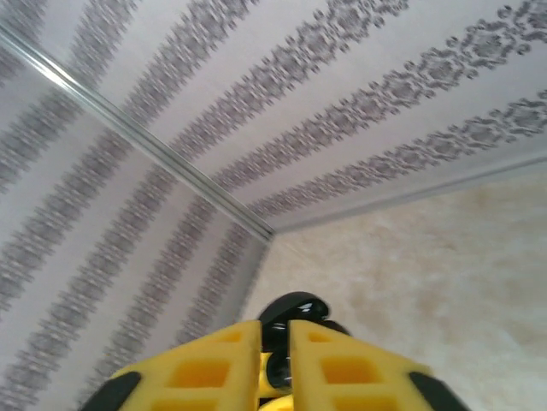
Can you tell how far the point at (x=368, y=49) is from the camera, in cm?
48.2 cm.
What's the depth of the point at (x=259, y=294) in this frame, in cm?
Close to 85.0 cm.
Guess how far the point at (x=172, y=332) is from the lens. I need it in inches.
The camera is 31.6 in from the point at (x=172, y=332).
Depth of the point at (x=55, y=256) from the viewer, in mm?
Roughly 685 mm from the viewpoint.
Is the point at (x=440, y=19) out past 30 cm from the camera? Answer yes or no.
yes
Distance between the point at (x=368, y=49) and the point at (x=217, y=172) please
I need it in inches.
Best guess: 20.2 in.
